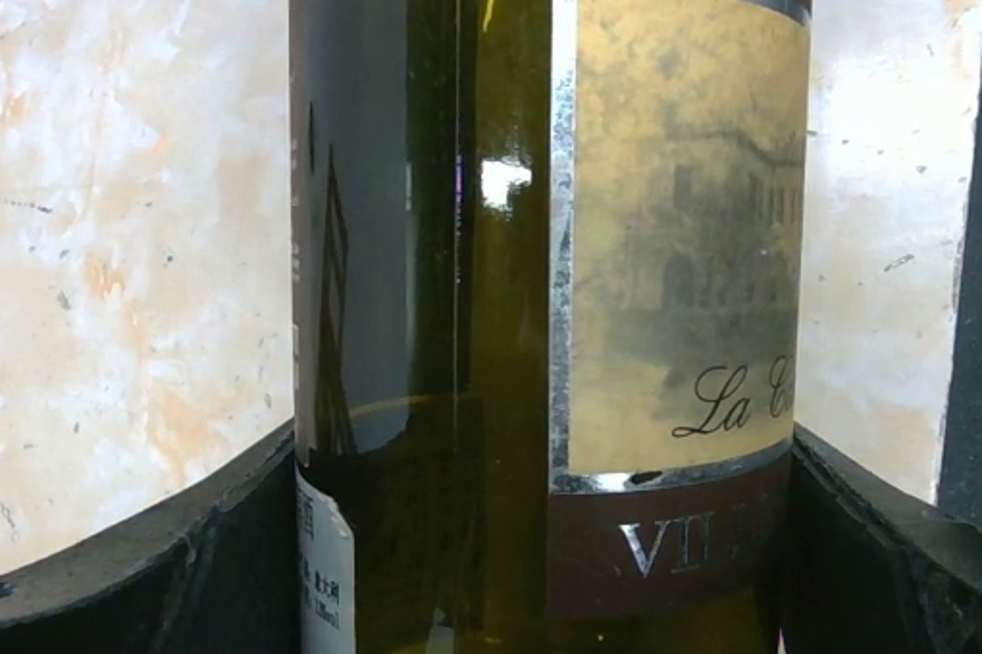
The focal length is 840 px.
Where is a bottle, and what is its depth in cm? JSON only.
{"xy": [549, 16], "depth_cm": 8.7}
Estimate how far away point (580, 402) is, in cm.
9.2
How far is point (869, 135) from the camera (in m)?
0.166
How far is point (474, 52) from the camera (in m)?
0.088
